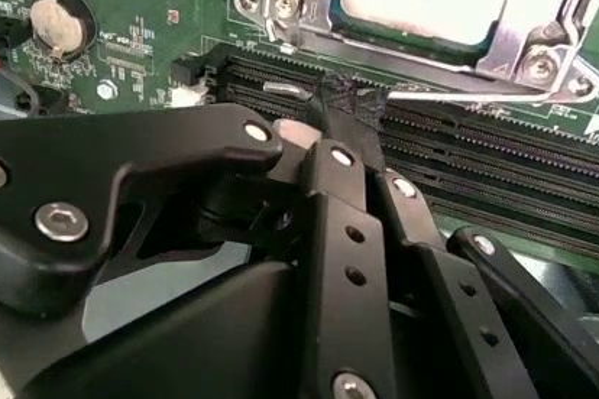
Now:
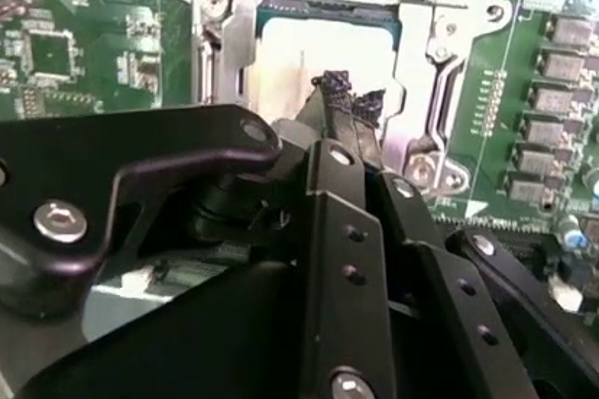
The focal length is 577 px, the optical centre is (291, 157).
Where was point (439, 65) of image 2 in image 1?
out of view
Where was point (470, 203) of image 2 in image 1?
[596, 117]
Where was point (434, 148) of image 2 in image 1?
[564, 40]
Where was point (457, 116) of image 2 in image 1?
out of view
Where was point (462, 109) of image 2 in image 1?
out of view
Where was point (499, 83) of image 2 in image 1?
out of view
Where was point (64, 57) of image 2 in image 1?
out of view
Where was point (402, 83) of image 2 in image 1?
out of view
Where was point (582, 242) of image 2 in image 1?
out of view
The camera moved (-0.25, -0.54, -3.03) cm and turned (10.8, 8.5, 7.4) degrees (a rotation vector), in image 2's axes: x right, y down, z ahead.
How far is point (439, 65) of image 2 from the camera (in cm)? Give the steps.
In image 1: out of view, so can't triangulate
Depth ≈ 17.3 cm
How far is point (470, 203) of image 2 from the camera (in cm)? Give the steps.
In image 1: (596, 117)
Lens distortion: small
Corrected for the turn = (596, 117) rotated by (-10.8, -8.5, -7.4) degrees = (493, 194)
Disparity in x = 493 − 470 = 23 px
Pixels from centre = 493 − 291 = 202 px
Depth = (focal length × move right − pixels from centre × move ahead) / disparity = (577 × (-0.25) − 202 × (-3.03)) / 23 = (-144.25 − (-612.06)) / 23 = 467.81 / 23 = 20.3 cm
